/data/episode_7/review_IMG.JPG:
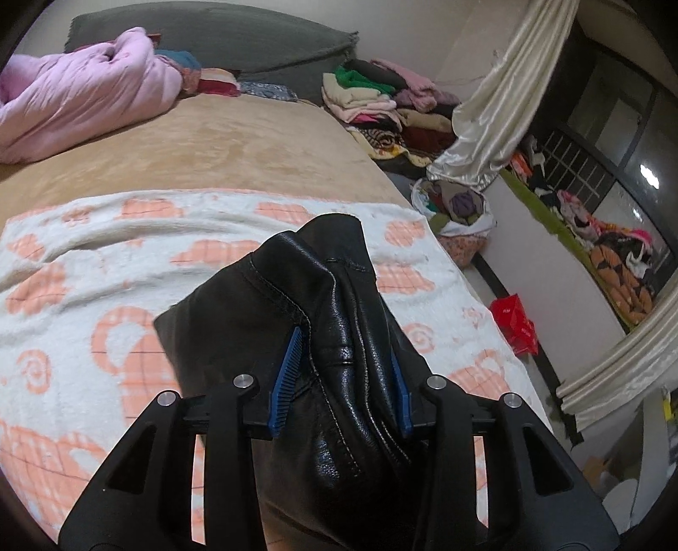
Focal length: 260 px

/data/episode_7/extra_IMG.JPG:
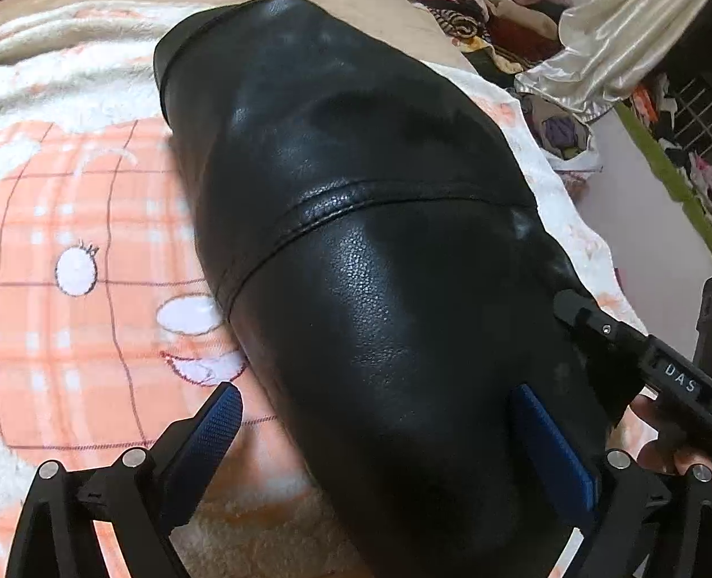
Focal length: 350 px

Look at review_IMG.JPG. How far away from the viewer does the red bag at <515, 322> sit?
120.3 centimeters.
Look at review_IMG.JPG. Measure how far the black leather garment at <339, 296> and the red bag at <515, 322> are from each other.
150.2 centimeters.
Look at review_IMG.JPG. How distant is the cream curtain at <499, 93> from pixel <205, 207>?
188.7 centimeters.
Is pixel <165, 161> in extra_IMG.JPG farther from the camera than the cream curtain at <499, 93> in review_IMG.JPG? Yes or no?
No.
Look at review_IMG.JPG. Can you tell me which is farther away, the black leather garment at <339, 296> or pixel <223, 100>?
Pixel <223, 100>.
